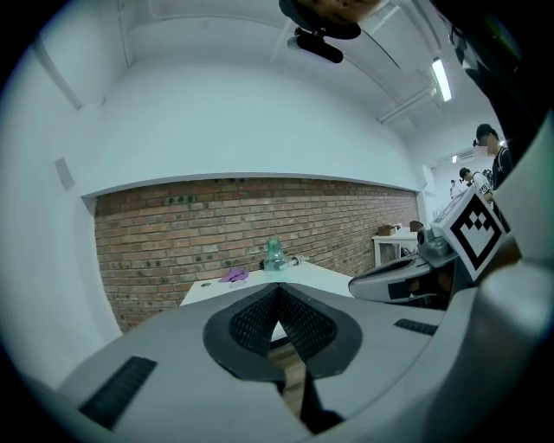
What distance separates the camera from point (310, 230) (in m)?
1.091

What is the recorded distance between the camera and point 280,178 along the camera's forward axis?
3.402ft

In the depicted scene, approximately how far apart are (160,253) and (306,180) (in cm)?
127.1

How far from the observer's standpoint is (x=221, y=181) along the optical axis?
2.848ft

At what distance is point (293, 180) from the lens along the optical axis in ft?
3.540

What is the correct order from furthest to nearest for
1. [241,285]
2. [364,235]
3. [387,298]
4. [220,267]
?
[364,235], [220,267], [241,285], [387,298]

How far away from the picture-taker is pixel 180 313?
2.07 inches

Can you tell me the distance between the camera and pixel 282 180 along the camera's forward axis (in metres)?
1.041

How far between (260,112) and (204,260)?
3.948ft

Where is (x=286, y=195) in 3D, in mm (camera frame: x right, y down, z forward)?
(82, -199, 1042)

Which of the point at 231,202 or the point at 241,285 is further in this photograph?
the point at 231,202

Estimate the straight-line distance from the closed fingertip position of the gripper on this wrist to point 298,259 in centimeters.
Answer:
82.0

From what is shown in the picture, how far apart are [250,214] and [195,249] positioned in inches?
17.74

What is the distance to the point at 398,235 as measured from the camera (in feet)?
3.905

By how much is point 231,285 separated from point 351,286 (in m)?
0.688

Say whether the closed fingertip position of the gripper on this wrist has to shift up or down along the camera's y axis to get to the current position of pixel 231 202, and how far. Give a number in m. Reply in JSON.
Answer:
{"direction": "up", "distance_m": 0.184}

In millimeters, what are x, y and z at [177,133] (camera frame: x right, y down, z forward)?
(-651, -574, 642)

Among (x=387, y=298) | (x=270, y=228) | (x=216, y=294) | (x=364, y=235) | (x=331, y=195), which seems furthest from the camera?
(x=364, y=235)

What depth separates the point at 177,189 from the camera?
75.6cm

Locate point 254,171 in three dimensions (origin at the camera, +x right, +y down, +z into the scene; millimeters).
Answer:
(-143, -319, 815)

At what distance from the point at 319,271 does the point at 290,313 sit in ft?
2.412

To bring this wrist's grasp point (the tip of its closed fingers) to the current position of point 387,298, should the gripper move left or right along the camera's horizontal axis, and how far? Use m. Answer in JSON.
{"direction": "right", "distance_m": 0.119}

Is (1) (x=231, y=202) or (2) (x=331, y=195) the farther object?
(2) (x=331, y=195)

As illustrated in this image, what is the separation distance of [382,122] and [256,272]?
11.057ft

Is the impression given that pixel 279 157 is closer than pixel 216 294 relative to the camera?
No

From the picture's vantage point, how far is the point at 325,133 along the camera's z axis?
110.0 centimetres

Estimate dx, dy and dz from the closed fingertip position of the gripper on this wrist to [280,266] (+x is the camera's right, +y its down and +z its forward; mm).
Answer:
(7, 162, 485)
